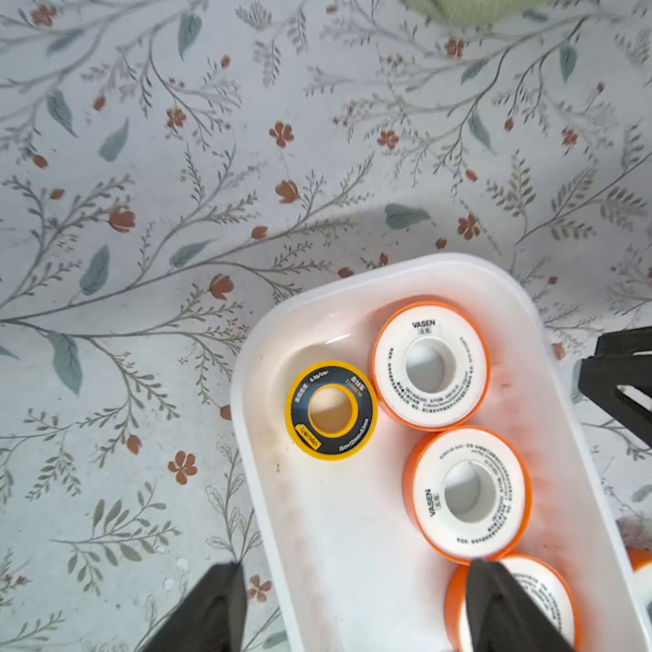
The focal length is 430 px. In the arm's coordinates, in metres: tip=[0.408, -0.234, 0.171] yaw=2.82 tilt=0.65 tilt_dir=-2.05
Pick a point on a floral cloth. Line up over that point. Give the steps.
Floral cloth: pixel (83, 162)
Spot straight below the gripper: (336, 483)
Gap right in the picture ~ -0.159 m
Gap up in the picture ~ 0.184 m
Picture right, in the arm's axes = (cos(yaw), sin(yaw)) = (cos(2.82), sin(2.82)) = (-0.949, 0.316)
Picture up, in the arm's axes = (-sin(yaw), cos(yaw)) = (-0.316, -0.949)
Move = gap right * picture right + gap up * picture up = -0.159 * (-0.949, 0.316) + 0.184 * (-0.316, -0.949) = (0.093, -0.225) m
Goal = tip + move = (0.408, -0.234) + (0.093, -0.225) = (0.501, -0.459) m
Length of the move = sqrt(0.093**2 + (-0.225)**2) = 0.243 m
Lined up before moving (within 0.02 m)? 0.243 >= 0.02, so no
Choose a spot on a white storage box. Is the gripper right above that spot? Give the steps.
White storage box: pixel (360, 576)
Spot straight below the gripper: (336, 483)
Gap right in the picture ~ 0.014 m
Gap up in the picture ~ -0.049 m
Picture right, in the arm's axes = (cos(yaw), sin(yaw)) = (cos(2.82), sin(2.82)) = (-0.949, 0.316)
Picture up, in the arm's axes = (-sin(yaw), cos(yaw)) = (-0.316, -0.949)
Move = gap right * picture right + gap up * picture up = 0.014 * (-0.949, 0.316) + (-0.049) * (-0.316, -0.949) = (0.002, 0.051) m
Goal = tip + move = (0.408, -0.234) + (0.002, 0.051) = (0.410, -0.183) m
Length of the move = sqrt(0.002**2 + 0.051**2) = 0.051 m
Lined up (within 0.02 m)? 0.051 >= 0.02, so no
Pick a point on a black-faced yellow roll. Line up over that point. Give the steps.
Black-faced yellow roll: pixel (330, 405)
Spot straight below the gripper: (336, 483)
Gap right in the picture ~ -0.003 m
Gap up in the picture ~ 0.042 m
Picture right, in the arm's axes = (cos(yaw), sin(yaw)) = (cos(2.82), sin(2.82)) = (-0.949, 0.316)
Picture up, in the arm's axes = (-sin(yaw), cos(yaw)) = (-0.316, -0.949)
Move = gap right * picture right + gap up * picture up = -0.003 * (-0.949, 0.316) + 0.042 * (-0.316, -0.949) = (-0.010, -0.041) m
Goal = tip + move = (0.408, -0.234) + (-0.010, -0.041) = (0.398, -0.275) m
Length of the move = sqrt((-0.010)**2 + (-0.041)**2) = 0.042 m
Lined up before moving (within 0.02 m)? 0.042 >= 0.02, so no
